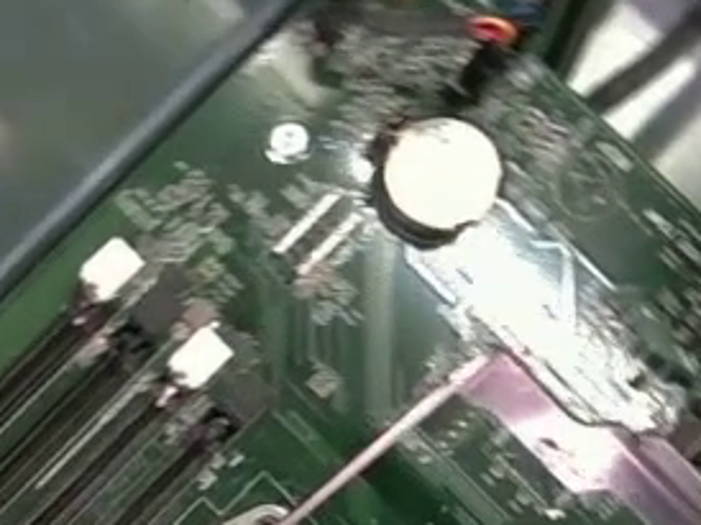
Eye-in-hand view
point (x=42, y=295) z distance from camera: 17.6 cm.
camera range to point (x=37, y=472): 16.9 cm.
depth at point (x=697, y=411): 19.1 cm.
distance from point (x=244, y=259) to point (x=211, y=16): 4.2 cm.
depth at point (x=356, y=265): 18.7 cm.
